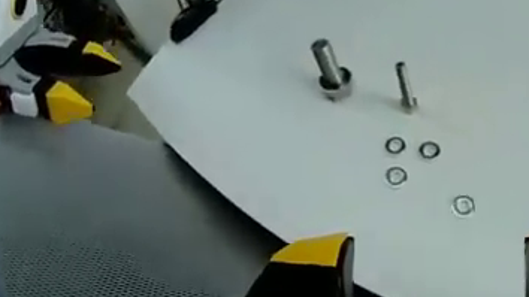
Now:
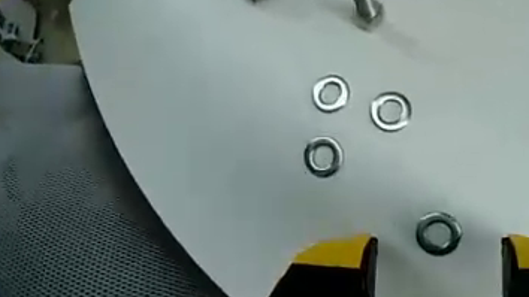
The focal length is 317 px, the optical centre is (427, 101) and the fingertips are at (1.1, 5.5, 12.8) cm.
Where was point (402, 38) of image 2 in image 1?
[435, 115]
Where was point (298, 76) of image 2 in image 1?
[373, 141]
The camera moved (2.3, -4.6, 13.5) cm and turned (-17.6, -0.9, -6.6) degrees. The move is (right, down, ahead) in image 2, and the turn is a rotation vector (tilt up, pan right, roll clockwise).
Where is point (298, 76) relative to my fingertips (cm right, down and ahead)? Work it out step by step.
In image 1: (373, 141)
Lens distortion: too large to triangulate
Estimated depth ≈ 15.6 cm
Right of the camera ≈ -6.8 cm
Down from the camera ≈ -1.3 cm
From the fingertips = (right, down, depth) - fingertips = (-6.8, -1.3, 15.6) - (1.1, 5.5, 12.8) = (-7.9, -6.8, 2.8) cm
Between the fingers? no
